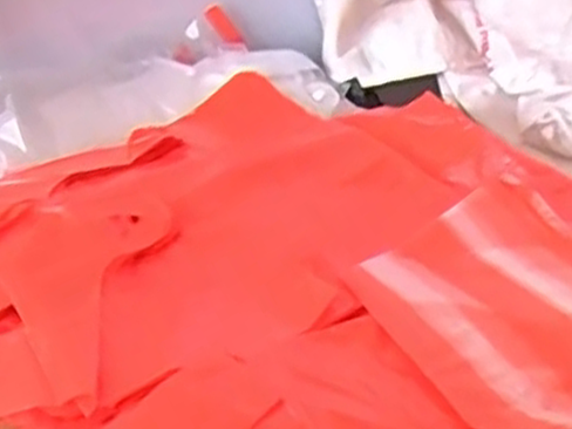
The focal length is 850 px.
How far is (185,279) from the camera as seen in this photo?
2.020 feet

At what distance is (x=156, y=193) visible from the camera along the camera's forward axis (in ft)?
2.29

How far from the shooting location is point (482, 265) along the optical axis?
2.028ft

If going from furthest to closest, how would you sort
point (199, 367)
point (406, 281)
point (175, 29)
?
point (175, 29), point (406, 281), point (199, 367)

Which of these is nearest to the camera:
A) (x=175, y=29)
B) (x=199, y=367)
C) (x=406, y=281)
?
(x=199, y=367)

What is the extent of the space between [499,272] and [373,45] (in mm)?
349

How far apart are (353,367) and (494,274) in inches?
5.11

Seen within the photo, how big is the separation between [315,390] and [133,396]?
11.3cm

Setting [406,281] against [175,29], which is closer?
[406,281]

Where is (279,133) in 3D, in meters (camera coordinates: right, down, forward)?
(-0.007, -0.073, 0.787)

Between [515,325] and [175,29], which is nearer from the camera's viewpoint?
[515,325]

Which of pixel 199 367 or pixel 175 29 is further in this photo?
pixel 175 29

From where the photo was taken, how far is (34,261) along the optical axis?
0.63 meters

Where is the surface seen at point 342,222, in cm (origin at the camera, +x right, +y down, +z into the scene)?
(4.3, 0.7, 66.9)

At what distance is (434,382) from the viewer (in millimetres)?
539

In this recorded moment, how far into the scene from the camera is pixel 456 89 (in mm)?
876

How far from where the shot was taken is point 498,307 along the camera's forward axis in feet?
1.92

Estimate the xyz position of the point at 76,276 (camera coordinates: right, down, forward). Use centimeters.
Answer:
(-15.2, 4.5, 60.6)

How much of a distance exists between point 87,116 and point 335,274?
1.094ft

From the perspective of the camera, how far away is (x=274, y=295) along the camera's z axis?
60.0 centimetres

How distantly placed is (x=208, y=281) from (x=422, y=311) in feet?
0.50

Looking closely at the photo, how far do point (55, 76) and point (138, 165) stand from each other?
0.12 meters

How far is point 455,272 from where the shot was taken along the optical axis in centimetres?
61.6
